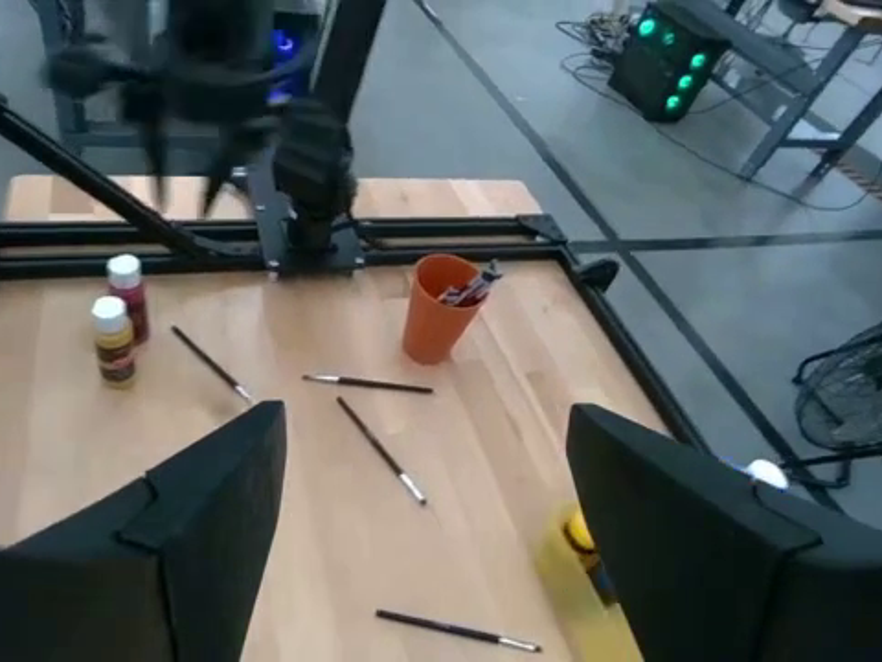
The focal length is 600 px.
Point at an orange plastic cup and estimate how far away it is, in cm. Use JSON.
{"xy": [443, 313], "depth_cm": 61.0}
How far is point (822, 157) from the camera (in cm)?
332.6
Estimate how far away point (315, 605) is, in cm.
48.2
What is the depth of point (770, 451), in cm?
185.5
